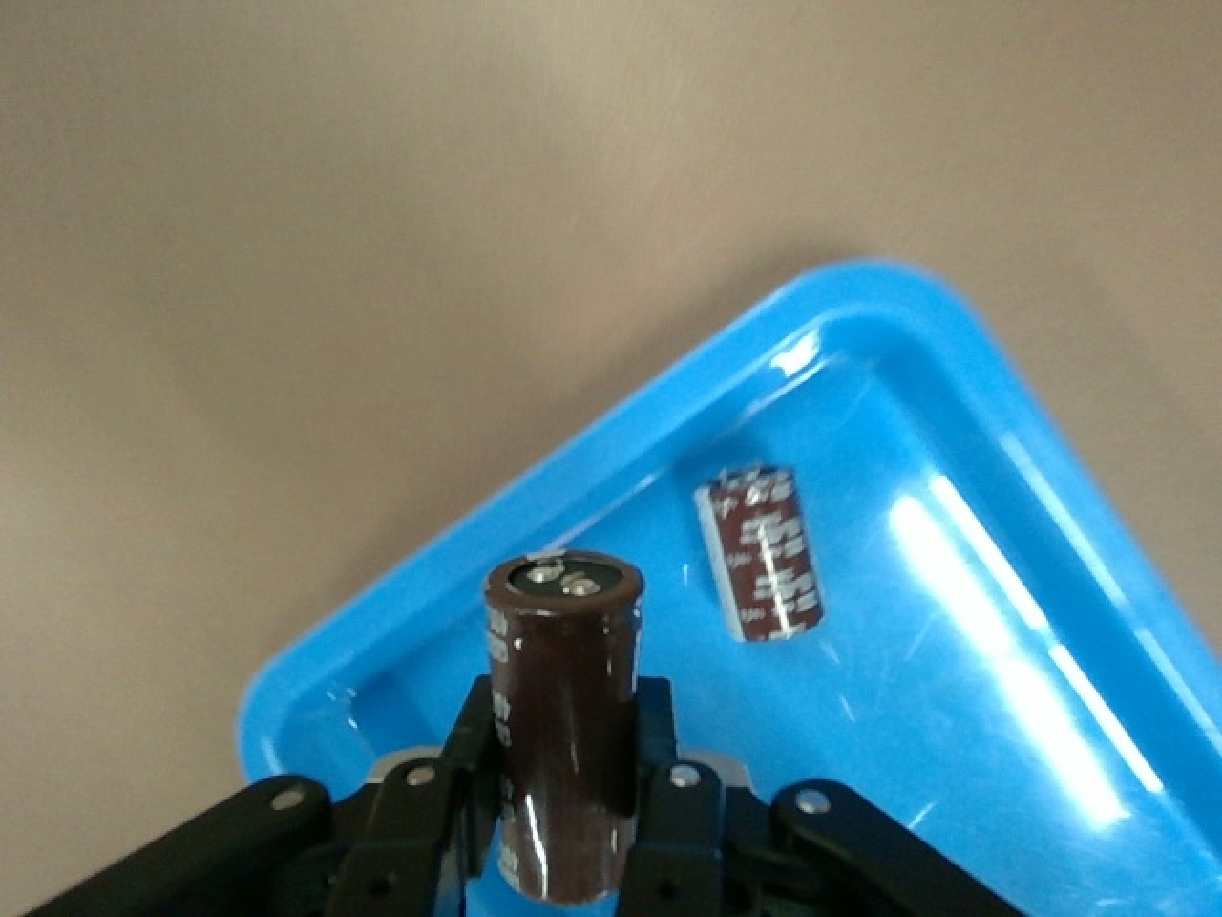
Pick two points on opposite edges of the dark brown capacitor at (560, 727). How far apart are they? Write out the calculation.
Real size ≈ 2.4 cm
Edges: (497, 727), (632, 727)
Apparent size = 632 - 497 = 135 px
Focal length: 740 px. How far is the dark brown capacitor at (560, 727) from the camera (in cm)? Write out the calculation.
Depth = focal length * real size / apparent size = 740 * 2.4 / 135 = 13.2 cm
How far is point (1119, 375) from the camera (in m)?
0.218
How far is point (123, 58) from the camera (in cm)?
24.8
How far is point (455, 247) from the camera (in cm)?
24.0
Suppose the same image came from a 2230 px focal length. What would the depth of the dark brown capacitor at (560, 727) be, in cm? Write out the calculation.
Depth = focal length * real size / apparent size = 2230 * 2.4 / 135 = 39.6 cm
